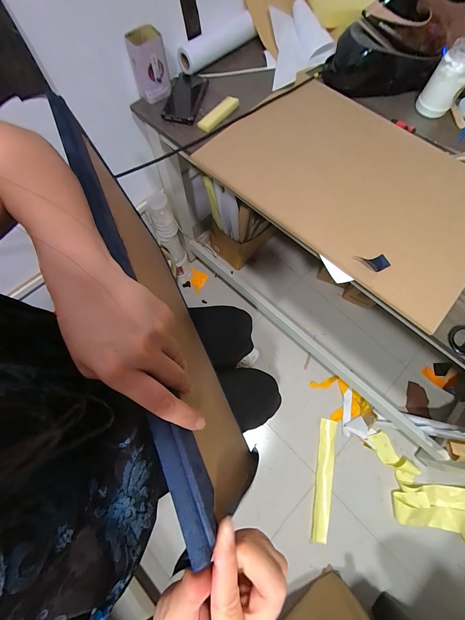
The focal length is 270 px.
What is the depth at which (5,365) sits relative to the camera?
0.668 ft

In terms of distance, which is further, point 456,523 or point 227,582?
point 456,523

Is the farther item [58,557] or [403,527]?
[403,527]

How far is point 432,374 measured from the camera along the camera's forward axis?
115.0cm

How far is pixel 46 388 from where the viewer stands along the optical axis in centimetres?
22.0

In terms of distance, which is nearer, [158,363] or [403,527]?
[158,363]

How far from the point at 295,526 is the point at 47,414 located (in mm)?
1095

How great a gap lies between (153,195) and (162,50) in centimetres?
39.8

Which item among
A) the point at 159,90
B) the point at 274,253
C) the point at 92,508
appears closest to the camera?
the point at 92,508

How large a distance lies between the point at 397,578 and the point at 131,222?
1381 millimetres

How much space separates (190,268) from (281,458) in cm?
93.3

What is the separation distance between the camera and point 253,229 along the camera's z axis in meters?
1.009

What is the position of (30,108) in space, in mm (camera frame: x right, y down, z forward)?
(-394, -394, 524)

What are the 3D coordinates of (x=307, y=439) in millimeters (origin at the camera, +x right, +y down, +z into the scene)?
(299, 513, 1064)

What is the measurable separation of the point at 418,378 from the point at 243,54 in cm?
130.5

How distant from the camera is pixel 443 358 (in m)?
1.158

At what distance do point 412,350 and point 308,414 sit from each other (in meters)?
0.540

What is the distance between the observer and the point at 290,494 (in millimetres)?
1010

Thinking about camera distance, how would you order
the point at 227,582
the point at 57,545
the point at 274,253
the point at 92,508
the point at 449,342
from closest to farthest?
the point at 227,582, the point at 57,545, the point at 92,508, the point at 449,342, the point at 274,253

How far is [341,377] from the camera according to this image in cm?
109.1

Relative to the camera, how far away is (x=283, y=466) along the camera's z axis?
1.045 m

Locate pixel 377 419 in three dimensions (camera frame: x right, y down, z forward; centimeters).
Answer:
(57.2, 43.4, 105.8)

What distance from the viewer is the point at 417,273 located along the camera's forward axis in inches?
20.14
